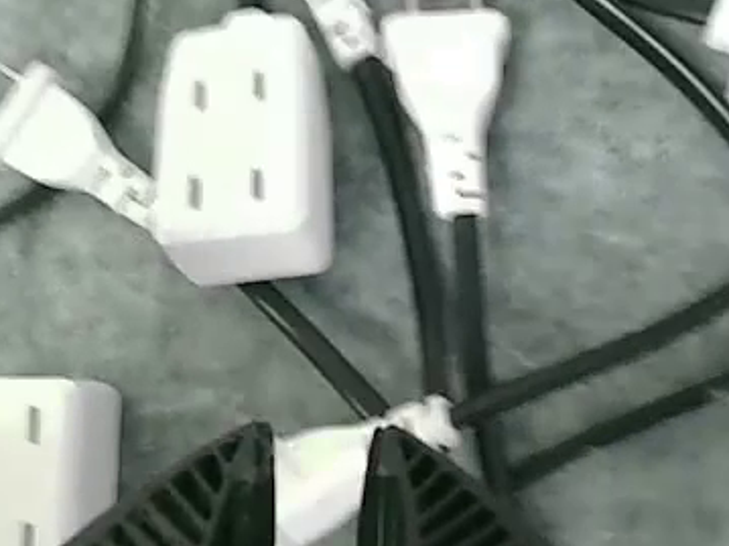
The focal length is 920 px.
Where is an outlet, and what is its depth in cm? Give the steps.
Pixel: (244, 155)
Edge pixels: (243, 11), (243, 281)
Size in the image = 281 - 11 = 270 px
Physical size ≈ 5.2 cm
Distance from the camera = focal length × physical size / size in the image = 920 × 5.2 / 270 = 17.7 cm
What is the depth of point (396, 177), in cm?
18.4
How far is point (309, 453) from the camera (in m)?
0.168
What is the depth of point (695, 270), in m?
0.173
